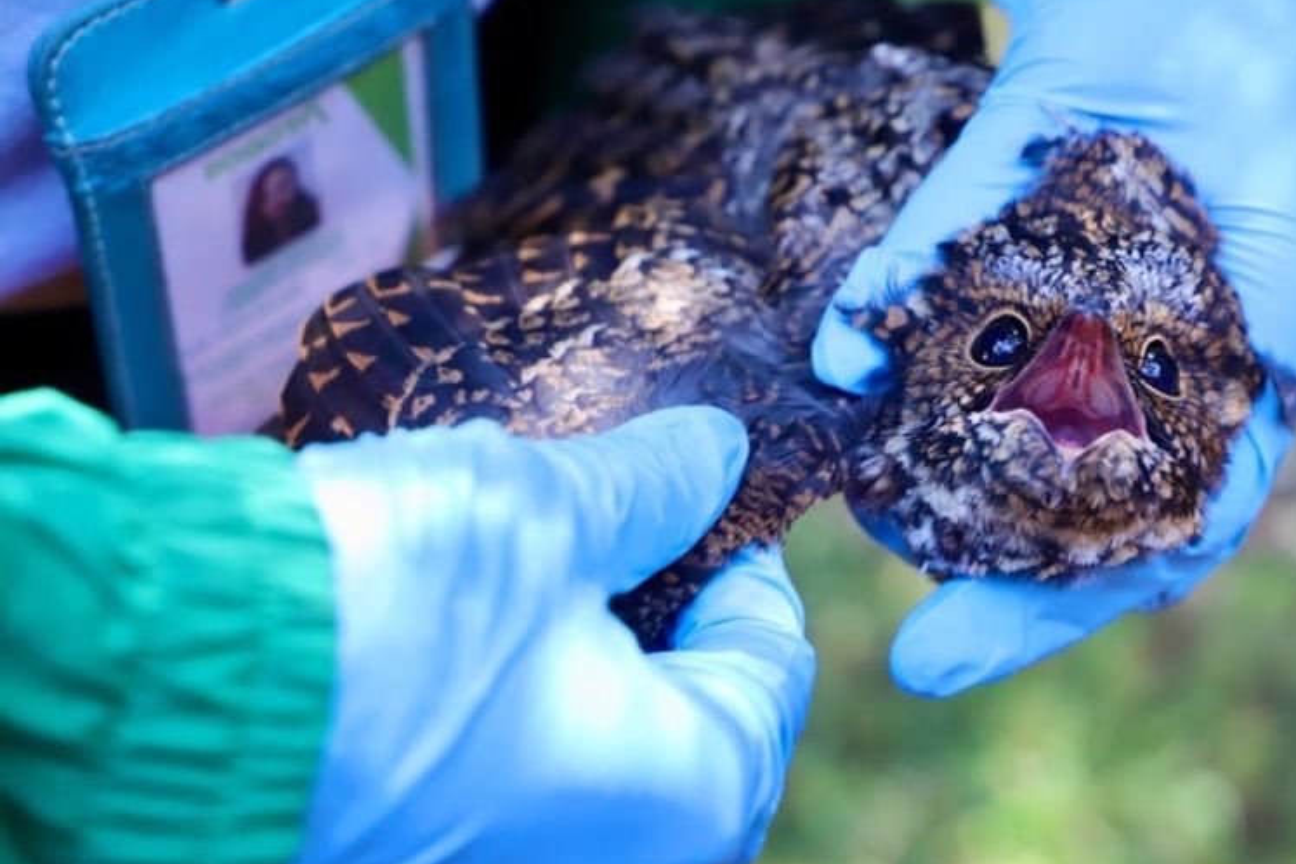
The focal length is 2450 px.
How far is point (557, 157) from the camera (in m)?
0.492
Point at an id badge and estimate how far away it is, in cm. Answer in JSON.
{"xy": [261, 137], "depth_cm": 45.2}
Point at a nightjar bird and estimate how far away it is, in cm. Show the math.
Location: (741, 283)
Edge pixels: (332, 297), (1262, 366)
Size in pixels = sqrt((1262 - 332)^2 + (366 - 297)^2) = 933 px
Actual size: about 16.6 cm
Depth = focal length * actual size / size in pixels = 2450 * 16.6 / 933 = 43.6 cm
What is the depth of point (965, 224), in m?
0.444
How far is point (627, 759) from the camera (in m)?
0.376
